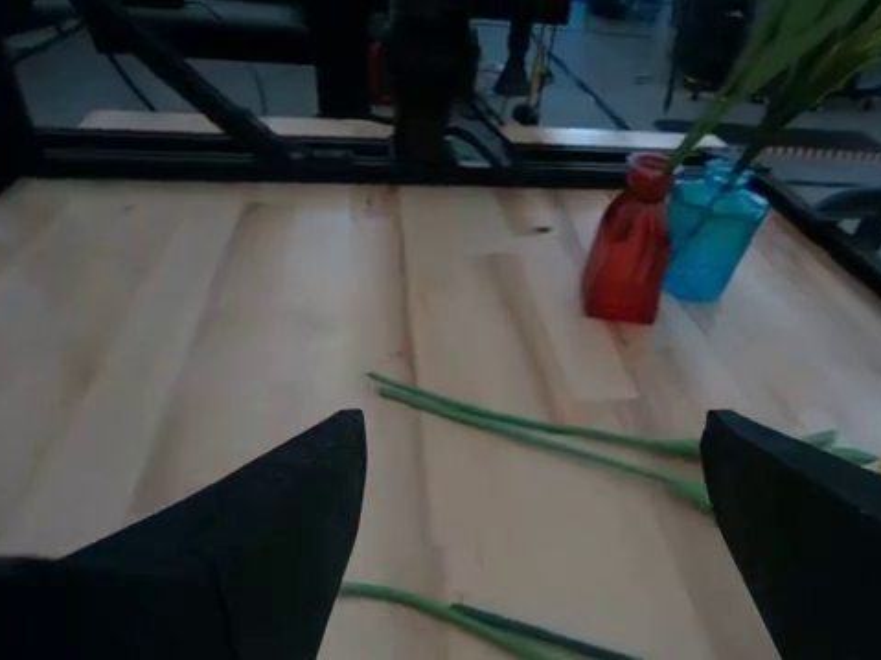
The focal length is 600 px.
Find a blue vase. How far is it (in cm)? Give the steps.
Pixel: (718, 210)
Endpoints: (672, 295), (731, 176)
Apparent size = √((731 − 672)² + (295 − 176)²) = 133 px
Physical size ≈ 9.3 cm
Distance = focal length × physical size / apparent size = 600 × 9.3 / 133 = 42.0 cm
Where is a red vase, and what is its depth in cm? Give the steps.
Pixel: (628, 261)
Endpoints: (614, 320), (651, 153)
Apparent size = √((651 − 614)² + (320 − 153)²) = 171 px
Physical size ≈ 11.5 cm
Distance = focal length × physical size / apparent size = 600 × 11.5 / 171 = 40.4 cm
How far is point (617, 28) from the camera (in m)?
5.140
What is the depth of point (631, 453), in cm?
32.9
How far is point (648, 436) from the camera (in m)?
0.340
